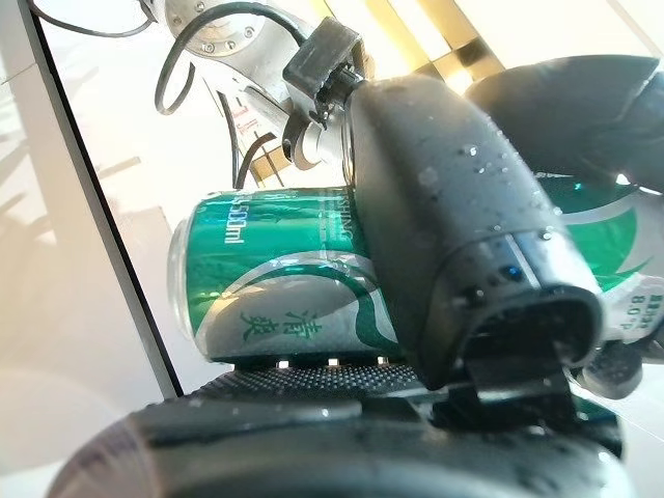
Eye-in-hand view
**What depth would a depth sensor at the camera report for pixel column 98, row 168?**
About 29.6 centimeters.

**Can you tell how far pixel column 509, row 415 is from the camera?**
About 5.2 centimeters.

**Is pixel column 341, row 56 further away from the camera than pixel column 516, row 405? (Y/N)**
Y.

